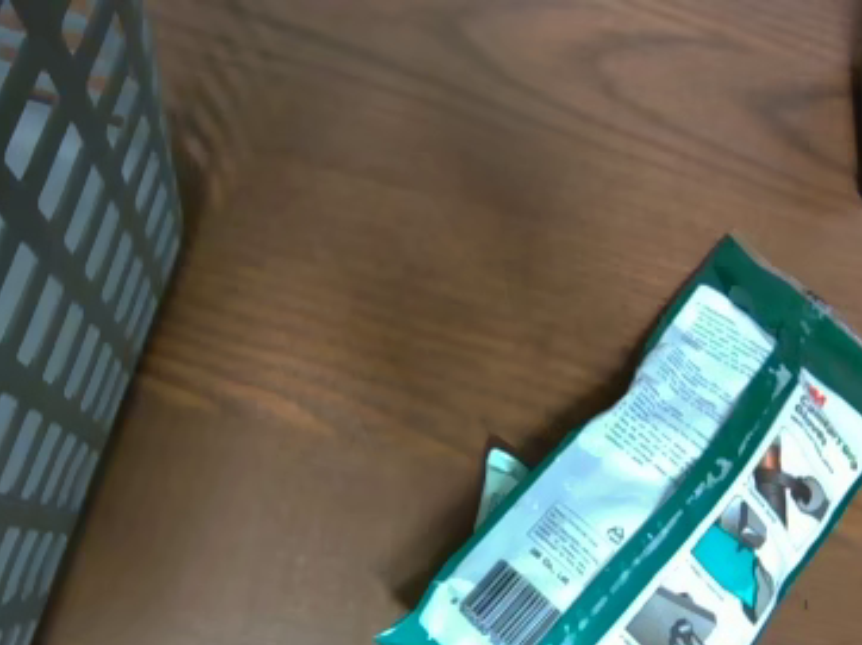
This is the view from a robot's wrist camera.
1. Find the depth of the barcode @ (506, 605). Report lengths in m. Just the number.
0.339
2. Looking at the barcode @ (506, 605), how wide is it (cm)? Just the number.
3.6
